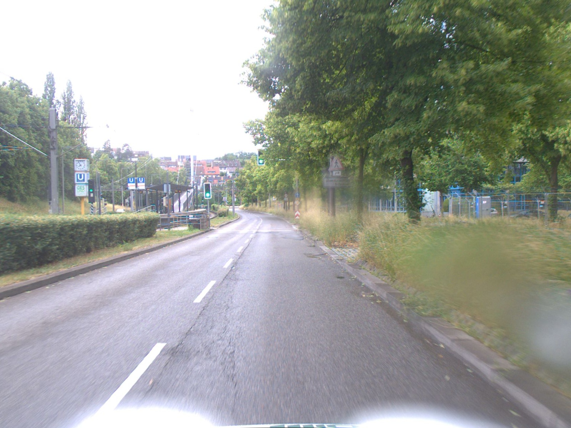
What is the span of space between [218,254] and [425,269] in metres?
11.9

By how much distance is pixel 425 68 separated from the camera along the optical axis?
12.6 meters

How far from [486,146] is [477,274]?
9.61 m

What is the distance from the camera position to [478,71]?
11940 millimetres

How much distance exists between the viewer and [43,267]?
15.2 m

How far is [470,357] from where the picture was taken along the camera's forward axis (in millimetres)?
5957

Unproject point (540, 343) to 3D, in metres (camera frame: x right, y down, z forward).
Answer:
(2.24, 1.08, 5.07)

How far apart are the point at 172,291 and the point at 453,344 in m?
5.86

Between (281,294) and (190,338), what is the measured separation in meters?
3.99

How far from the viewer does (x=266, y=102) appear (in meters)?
14.4

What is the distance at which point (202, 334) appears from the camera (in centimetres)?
732

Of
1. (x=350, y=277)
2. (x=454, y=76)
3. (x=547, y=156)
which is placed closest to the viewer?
(x=454, y=76)

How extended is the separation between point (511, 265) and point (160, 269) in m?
10.7

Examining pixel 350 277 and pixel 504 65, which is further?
pixel 350 277

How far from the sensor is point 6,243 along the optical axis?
12.8 meters

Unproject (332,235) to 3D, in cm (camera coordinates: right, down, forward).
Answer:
(206, 87, 2506)

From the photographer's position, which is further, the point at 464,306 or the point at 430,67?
the point at 430,67

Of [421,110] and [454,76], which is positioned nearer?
[454,76]

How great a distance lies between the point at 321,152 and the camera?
2486 cm

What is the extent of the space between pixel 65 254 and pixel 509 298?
1456 centimetres

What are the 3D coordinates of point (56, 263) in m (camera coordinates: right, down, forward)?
(-6.47, 1.33, 16.28)

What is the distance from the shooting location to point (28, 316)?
27.3 feet

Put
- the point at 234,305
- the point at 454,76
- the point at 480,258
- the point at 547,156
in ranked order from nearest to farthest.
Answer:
the point at 480,258
the point at 234,305
the point at 454,76
the point at 547,156
